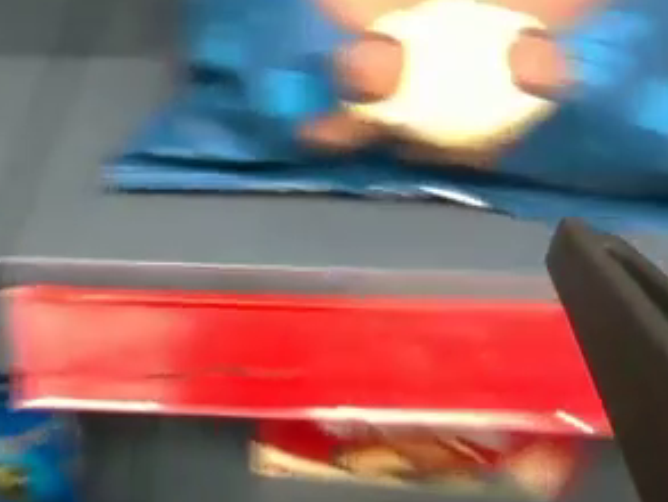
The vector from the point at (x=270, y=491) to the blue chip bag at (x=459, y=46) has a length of 50.0 centimetres.
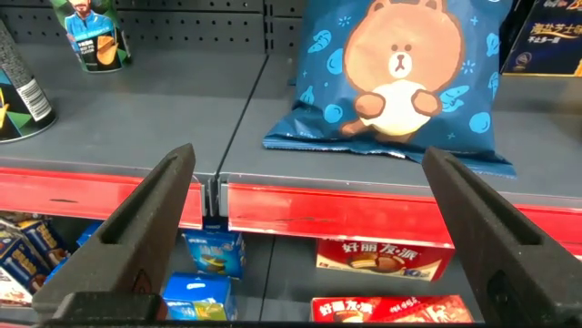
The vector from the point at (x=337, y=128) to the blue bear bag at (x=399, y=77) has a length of 6.1 centimetres.
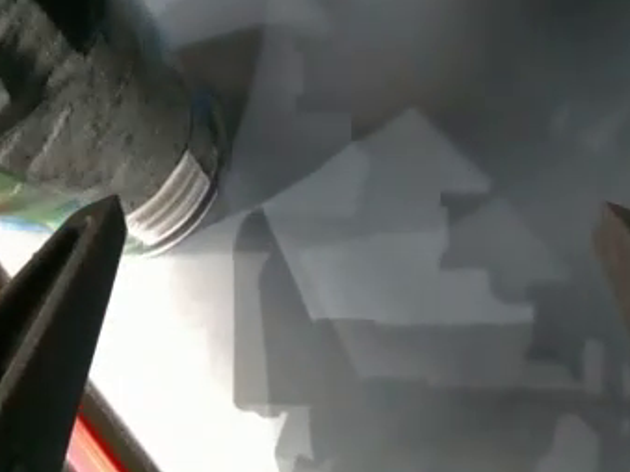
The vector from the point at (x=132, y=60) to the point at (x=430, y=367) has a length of 12.5 centimetres.
